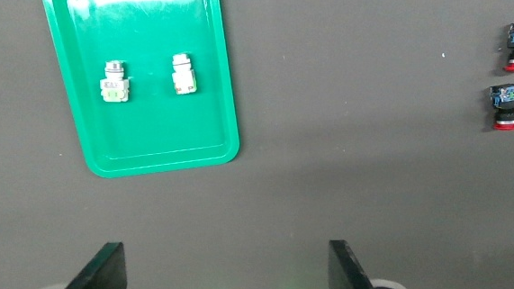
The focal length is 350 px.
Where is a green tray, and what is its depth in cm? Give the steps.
Pixel: (142, 12)
Opposite edges: (63, 78), (226, 55)
Size in the image = √((226 − 63)² + (78 − 55)²) = 165 px
Physical size ≈ 26.3 cm
Depth = focal length × physical size ÷ size in the image = 350 × 26.3 ÷ 165 = 55.8 cm
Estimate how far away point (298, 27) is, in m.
0.563
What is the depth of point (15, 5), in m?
0.547
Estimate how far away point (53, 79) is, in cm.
57.9
